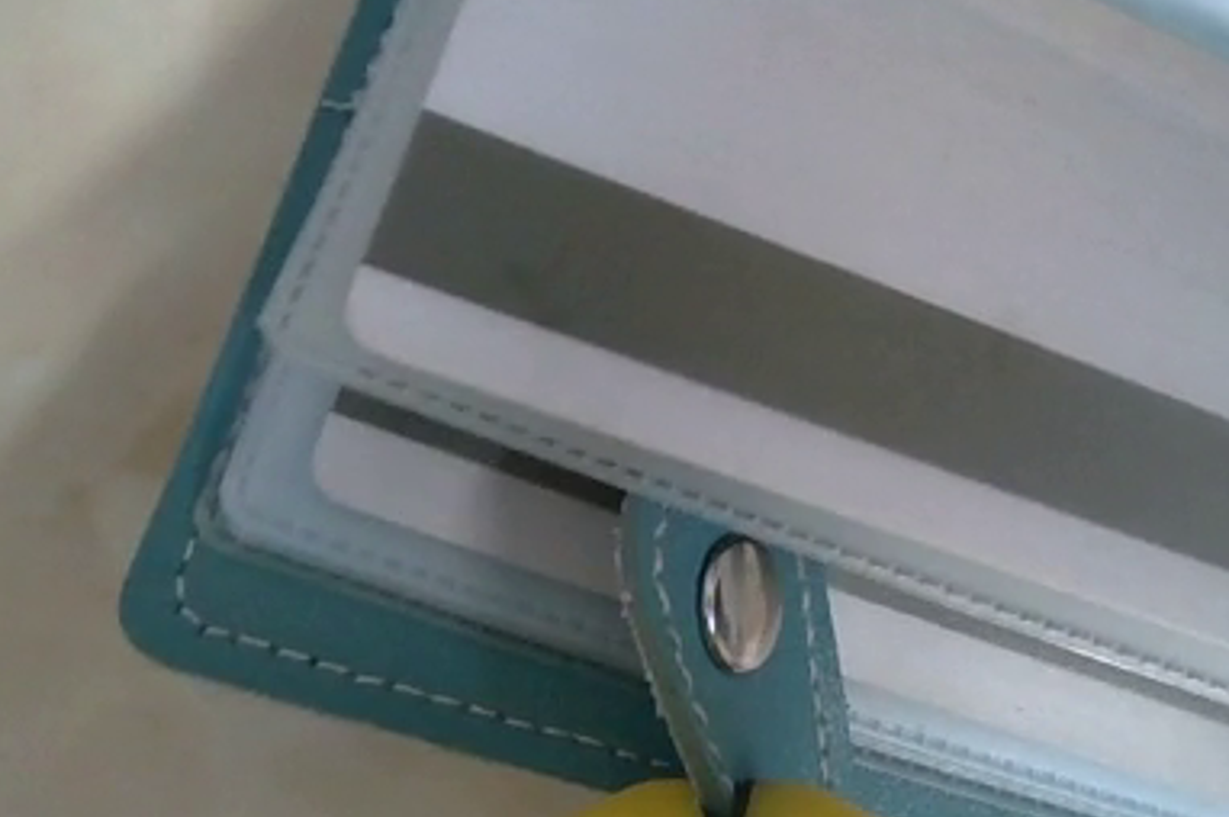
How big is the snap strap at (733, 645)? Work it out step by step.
Real size ≈ 1.9 cm
Edge pixels: (711, 521), (757, 781)
Size in pixels = √((757 − 711)² + (781 − 521)²) = 264 px
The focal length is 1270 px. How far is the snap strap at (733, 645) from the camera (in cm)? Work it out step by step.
Depth = focal length × real size / size in pixels = 1270 × 1.9 / 264 = 9.1 cm
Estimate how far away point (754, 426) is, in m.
0.09
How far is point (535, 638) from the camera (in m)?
0.10
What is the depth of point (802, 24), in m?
0.10
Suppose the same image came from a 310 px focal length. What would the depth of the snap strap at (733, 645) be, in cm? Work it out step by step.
Depth = focal length × real size / size in pixels = 310 × 1.9 / 264 = 2.2 cm
